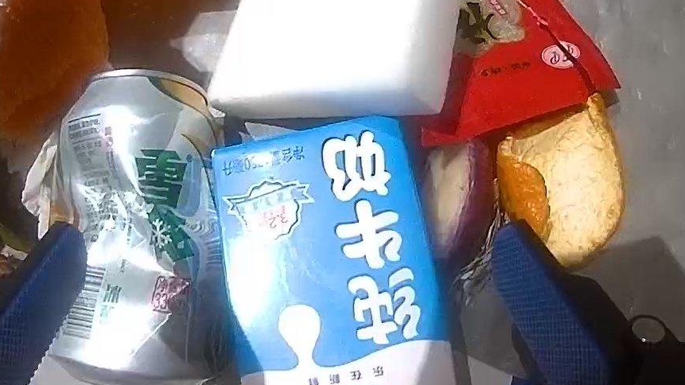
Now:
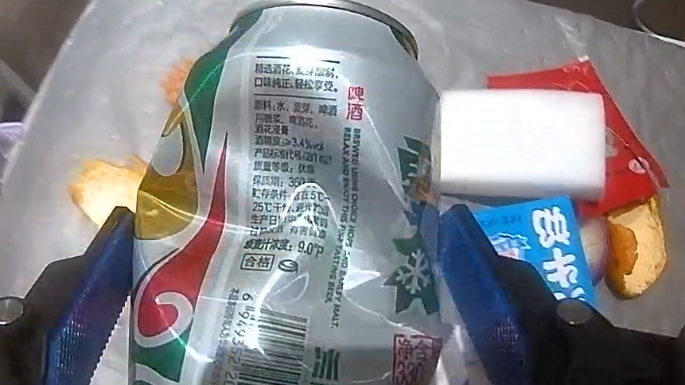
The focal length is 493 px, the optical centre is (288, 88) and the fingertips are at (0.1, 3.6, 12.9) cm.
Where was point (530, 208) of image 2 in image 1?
[323, 137]
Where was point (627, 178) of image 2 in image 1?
[536, 76]
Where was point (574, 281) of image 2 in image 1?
[395, 258]
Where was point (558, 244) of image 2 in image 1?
[366, 195]
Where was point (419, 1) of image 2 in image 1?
out of view
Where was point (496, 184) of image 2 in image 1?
[283, 103]
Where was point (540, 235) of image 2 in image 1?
[335, 179]
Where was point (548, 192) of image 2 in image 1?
[359, 109]
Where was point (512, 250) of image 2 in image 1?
[285, 207]
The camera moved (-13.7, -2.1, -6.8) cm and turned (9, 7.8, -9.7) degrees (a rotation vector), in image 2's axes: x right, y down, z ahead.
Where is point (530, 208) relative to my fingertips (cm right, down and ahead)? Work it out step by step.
Same point in image 1: (323, 137)
Lens distortion: too large to triangulate
Depth: about 22.2 cm
Right of the camera: about 12.2 cm
Down from the camera: about 6.1 cm
From the fingertips = (right, down, depth) - fingertips = (12.2, 6.1, 22.2) - (0.1, 3.6, 12.9) = (12.1, 2.5, 9.3) cm
Between the fingers? no
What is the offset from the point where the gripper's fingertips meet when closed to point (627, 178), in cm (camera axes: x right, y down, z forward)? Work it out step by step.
Same point in image 1: (536, 76)
Lens distortion: too large to triangulate
Depth: about 24.4 cm
Right of the camera: about 20.7 cm
Down from the camera: about 5.5 cm
From the fingertips = (right, down, depth) - fingertips = (20.7, 5.5, 24.4) - (0.1, 3.6, 12.9) = (20.6, 1.9, 11.5) cm
Between the fingers? no
